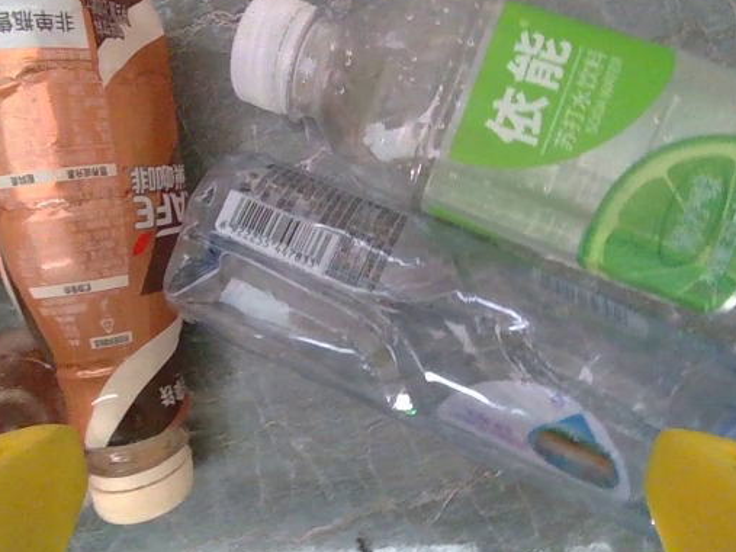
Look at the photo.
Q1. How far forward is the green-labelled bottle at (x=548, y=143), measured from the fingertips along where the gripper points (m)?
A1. The green-labelled bottle at (x=548, y=143): 0.056 m.

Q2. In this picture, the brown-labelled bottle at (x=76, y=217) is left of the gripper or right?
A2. Going by the photo, left.

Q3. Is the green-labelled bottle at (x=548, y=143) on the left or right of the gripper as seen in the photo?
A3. My answer: right.

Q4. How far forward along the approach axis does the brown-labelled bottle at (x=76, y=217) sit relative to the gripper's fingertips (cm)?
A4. Estimated 6.8 cm.

